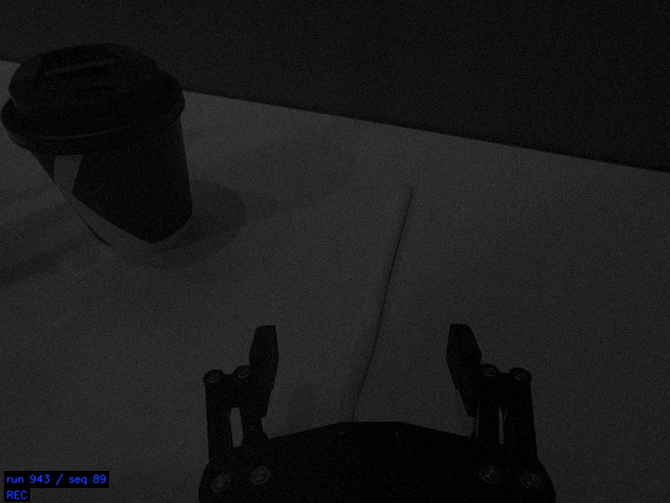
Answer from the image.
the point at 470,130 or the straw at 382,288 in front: the straw at 382,288
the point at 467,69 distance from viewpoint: 0.344 meters
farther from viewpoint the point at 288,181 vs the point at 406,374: the point at 288,181
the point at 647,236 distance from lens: 0.300 meters
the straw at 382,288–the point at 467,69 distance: 0.213 meters
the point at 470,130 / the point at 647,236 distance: 0.167 meters
